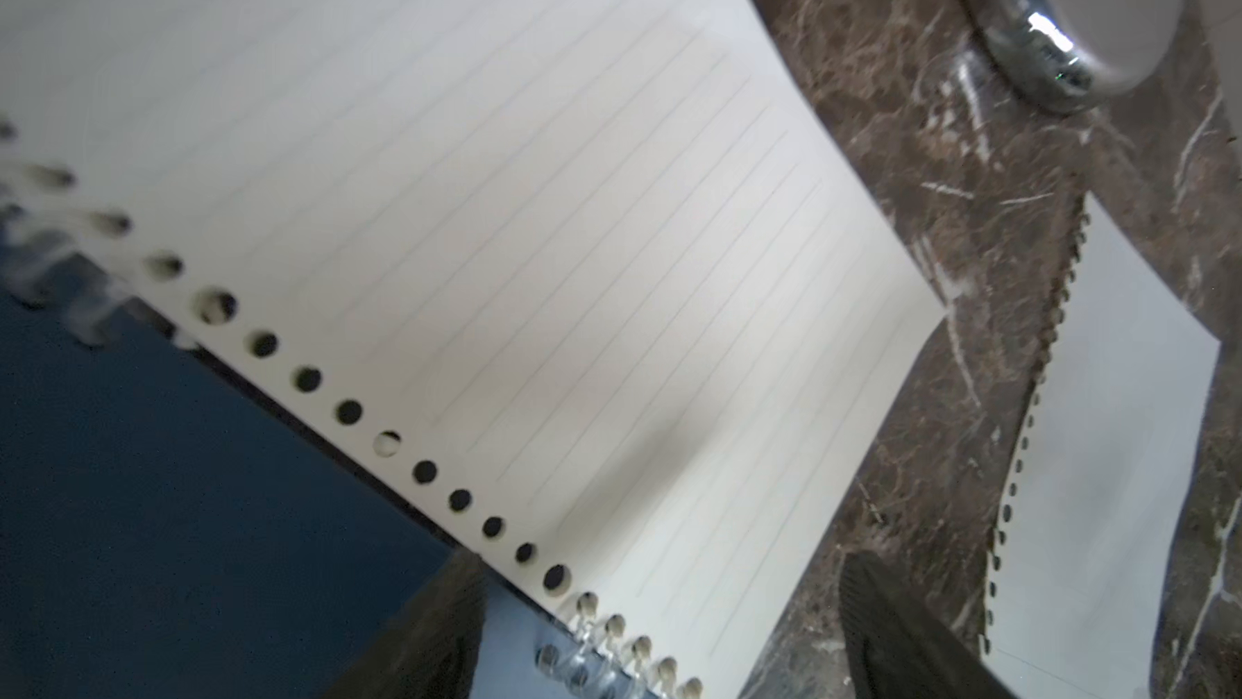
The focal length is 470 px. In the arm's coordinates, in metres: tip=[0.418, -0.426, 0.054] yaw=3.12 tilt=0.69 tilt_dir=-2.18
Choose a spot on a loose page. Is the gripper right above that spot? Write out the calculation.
Loose page: pixel (1101, 474)
Spot straight below the gripper: (615, 528)
Gap right in the image ≈ 0.239 m
Gap up in the image ≈ -0.011 m, after correcting for the viewing angle (in raw pixels, the point is above the landing spot)
Image right, in the arm's axes = (cos(yaw), sin(yaw)) = (cos(3.12), sin(3.12)) = (-1.000, 0.022)
Image up, in the arm's axes = (-sin(yaw), cos(yaw)) = (-0.022, -1.000)
Move = gap right × image right + gap up × image up = 0.239 × (-1.000, 0.022) + (-0.011) × (-0.022, -1.000) = (-0.239, 0.016) m
Target = tip + move = (0.418, -0.426) + (-0.239, 0.016) = (0.179, -0.410) m
Length of the move = √((-0.239)² + 0.016²) = 0.240 m
Lined up (within 0.02 m)? 0.240 ≥ 0.02, so no
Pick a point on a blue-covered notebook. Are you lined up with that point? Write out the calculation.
Blue-covered notebook: pixel (180, 510)
Spot straight below the gripper: (615, 528)
Gap right in the image ≈ -0.086 m
Gap up in the image ≈ 0.014 m
Image right, in the arm's axes = (cos(yaw), sin(yaw)) = (cos(3.12), sin(3.12)) = (-1.000, 0.022)
Image up, in the arm's axes = (-sin(yaw), cos(yaw)) = (-0.022, -1.000)
Move = gap right × image right + gap up × image up = -0.086 × (-1.000, 0.022) + 0.014 × (-0.022, -1.000) = (0.086, -0.016) m
Target = tip + move = (0.418, -0.426) + (0.086, -0.016) = (0.504, -0.442) m
Length of the move = √(0.086² + (-0.016)²) = 0.087 m
Lined up (within 0.02 m)? 0.087 ≥ 0.02, so no
